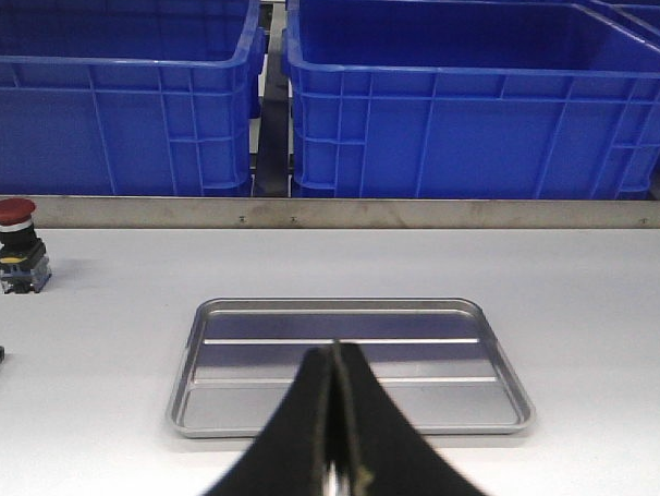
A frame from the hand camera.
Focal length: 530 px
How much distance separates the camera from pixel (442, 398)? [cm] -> roughly 36.9 centimetres
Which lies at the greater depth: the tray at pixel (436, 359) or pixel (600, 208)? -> pixel (600, 208)
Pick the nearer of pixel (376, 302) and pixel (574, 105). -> pixel (376, 302)
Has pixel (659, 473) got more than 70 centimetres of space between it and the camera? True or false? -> false
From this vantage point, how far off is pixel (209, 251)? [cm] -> roughly 54.1 centimetres
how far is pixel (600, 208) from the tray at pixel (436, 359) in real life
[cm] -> roughly 31.3 centimetres
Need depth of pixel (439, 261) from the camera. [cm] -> roughly 53.3 centimetres
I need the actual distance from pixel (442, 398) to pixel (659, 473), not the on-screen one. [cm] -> roughly 13.4 centimetres
